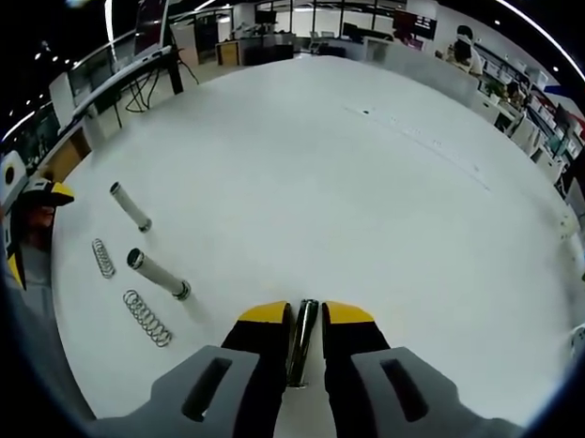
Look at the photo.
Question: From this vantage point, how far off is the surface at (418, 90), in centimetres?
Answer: Approx. 46.6 cm

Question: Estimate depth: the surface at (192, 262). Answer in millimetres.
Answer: Approx. 143 mm

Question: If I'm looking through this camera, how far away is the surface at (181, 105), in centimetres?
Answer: Approx. 35.6 cm

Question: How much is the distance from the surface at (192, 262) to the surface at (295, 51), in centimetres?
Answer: Approx. 586.5 cm

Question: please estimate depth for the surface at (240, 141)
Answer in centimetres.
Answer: Approx. 23.9 cm

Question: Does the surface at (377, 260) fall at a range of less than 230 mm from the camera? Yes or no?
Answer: Yes

